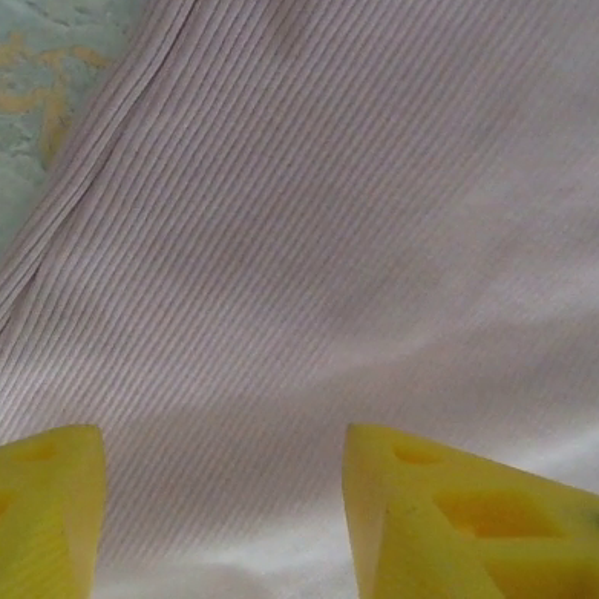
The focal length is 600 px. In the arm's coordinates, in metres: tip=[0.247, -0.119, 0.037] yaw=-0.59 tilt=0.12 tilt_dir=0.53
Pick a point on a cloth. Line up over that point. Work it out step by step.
Cloth: pixel (376, 181)
Going straight down, the gripper lands at: (216, 372)
Gap right in the picture ≈ 0.027 m
Gap up in the picture ≈ 0.037 m
Picture right, in the arm's axes = (cos(yaw), sin(yaw)) = (cos(-0.59), sin(-0.59)) = (0.831, -0.556)
Picture up, in the arm's axes = (-sin(yaw), cos(yaw)) = (0.556, 0.831)
Move = gap right × picture right + gap up × picture up = 0.027 × (0.831, -0.556) + 0.037 × (0.556, 0.831) = (0.043, 0.016) m
Target = tip + move = (0.247, -0.119) + (0.043, 0.016) = (0.290, -0.103) m
Distance to move = √(0.043² + 0.016²) = 0.046 m
Already lined up (within 0.02 m)? 0.046 ≥ 0.02, so no
